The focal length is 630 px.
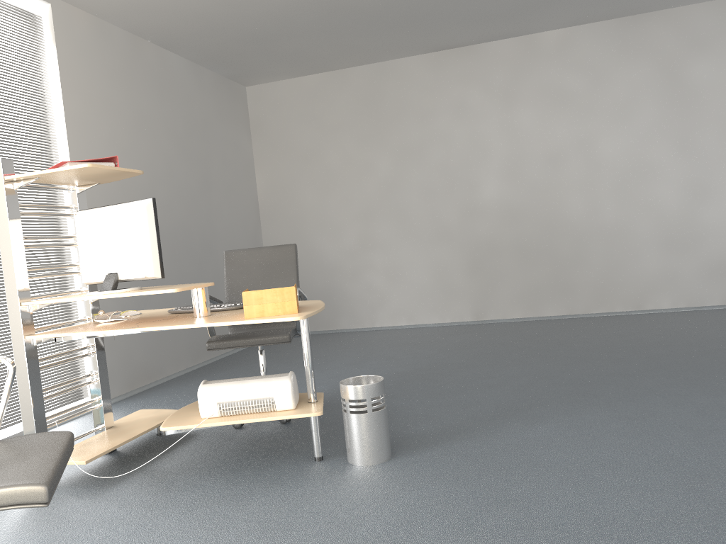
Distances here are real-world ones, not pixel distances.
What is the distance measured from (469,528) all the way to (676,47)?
578 cm

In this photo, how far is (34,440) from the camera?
1.75 meters

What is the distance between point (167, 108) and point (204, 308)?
136 inches

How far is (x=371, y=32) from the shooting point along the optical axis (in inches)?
236

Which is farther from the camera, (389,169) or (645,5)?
(389,169)

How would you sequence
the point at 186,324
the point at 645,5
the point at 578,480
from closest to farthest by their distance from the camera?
the point at 578,480 → the point at 186,324 → the point at 645,5

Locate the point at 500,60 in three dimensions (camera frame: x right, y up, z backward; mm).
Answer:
(1457, 2236, -6644)

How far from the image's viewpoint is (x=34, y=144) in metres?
4.32

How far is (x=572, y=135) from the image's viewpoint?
650 cm

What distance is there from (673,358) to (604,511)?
8.31 ft

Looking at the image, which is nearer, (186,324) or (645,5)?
(186,324)

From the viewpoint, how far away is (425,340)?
6.13 metres

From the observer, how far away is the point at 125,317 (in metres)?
3.40

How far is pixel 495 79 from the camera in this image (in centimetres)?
667

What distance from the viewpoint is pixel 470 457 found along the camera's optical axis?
111 inches

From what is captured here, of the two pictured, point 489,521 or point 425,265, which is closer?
point 489,521

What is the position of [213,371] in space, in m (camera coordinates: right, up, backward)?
(-1.34, -0.89, -5.62)

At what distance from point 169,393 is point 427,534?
3234 millimetres

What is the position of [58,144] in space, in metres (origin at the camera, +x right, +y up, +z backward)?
(-2.20, 0.93, -4.55)

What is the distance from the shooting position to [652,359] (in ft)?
14.2

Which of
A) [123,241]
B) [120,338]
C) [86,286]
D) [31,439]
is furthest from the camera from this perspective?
[120,338]

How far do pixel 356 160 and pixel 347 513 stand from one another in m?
5.26

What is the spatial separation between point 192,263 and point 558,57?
4.25 m
